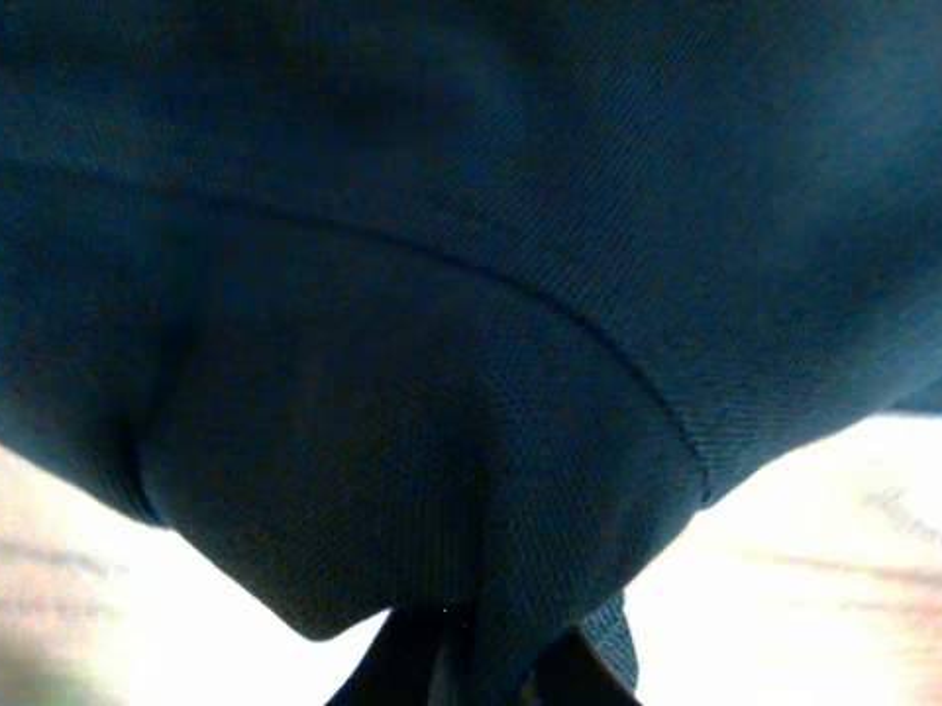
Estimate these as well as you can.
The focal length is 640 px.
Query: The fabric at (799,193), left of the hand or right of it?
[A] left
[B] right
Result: B
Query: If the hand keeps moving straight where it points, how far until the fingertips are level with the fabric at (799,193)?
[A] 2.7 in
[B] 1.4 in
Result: A
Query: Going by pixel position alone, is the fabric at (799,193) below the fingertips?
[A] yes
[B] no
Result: B
